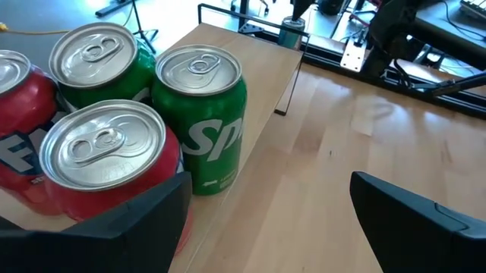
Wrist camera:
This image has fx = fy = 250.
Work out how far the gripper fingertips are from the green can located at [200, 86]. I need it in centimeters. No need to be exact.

7

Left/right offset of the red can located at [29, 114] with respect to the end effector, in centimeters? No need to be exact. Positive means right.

-13

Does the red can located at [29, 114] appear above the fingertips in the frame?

Yep.

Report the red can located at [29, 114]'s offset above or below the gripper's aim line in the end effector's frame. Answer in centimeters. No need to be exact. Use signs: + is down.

-2

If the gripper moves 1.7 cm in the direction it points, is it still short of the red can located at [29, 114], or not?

Yep.

